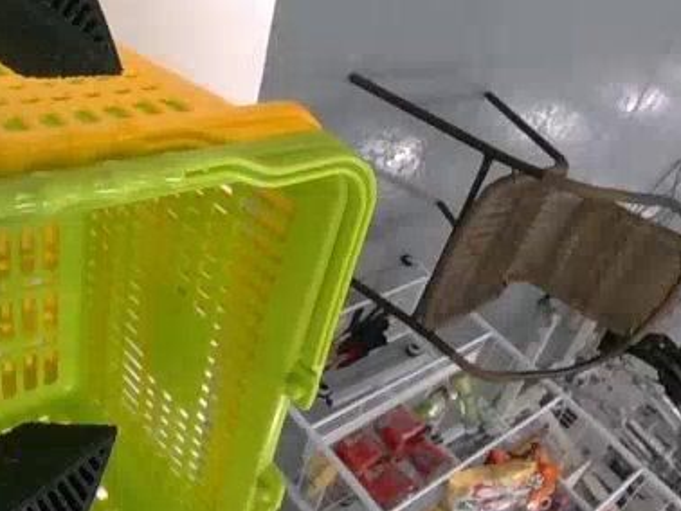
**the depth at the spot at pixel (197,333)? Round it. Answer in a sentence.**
The spot at pixel (197,333) sits 0.38 m from the camera.

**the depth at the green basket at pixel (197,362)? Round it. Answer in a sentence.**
The green basket at pixel (197,362) sits 0.39 m from the camera.

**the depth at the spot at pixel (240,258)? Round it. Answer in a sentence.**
The spot at pixel (240,258) sits 0.34 m from the camera.

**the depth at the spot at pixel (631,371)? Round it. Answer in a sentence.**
The spot at pixel (631,371) sits 3.95 m from the camera.

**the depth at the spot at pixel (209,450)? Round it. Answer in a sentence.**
The spot at pixel (209,450) sits 0.42 m from the camera.

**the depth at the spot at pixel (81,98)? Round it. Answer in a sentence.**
The spot at pixel (81,98) sits 0.27 m from the camera.

